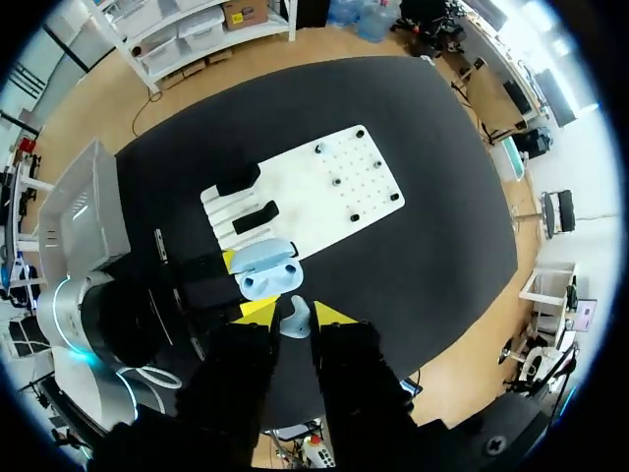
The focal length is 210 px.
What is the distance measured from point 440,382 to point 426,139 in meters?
1.757

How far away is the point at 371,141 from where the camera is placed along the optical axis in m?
0.321

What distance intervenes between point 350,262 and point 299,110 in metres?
0.270

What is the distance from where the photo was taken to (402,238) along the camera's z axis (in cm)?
32.1

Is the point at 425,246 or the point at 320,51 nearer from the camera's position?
the point at 425,246

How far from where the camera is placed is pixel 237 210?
0.972ft

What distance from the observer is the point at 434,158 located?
33.7 centimetres

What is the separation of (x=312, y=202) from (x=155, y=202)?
0.269m

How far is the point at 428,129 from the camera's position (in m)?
0.341

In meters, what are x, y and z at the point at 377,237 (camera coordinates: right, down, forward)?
(0.121, 0.013, 0.318)

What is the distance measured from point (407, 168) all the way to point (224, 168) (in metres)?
0.315

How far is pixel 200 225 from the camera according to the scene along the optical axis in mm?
299

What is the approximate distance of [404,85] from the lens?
346 millimetres

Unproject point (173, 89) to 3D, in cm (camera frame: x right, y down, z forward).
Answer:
(-95.6, -103.7, 106.1)

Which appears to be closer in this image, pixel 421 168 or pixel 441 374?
pixel 421 168

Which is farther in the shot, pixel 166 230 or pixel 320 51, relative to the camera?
pixel 320 51

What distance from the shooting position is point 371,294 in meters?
0.312

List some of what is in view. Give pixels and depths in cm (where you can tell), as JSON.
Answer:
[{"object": "small pale-blue plastic earbud", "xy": [293, 323]}, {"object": "flat white pegged board", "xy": [330, 186], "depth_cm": 31.0}]
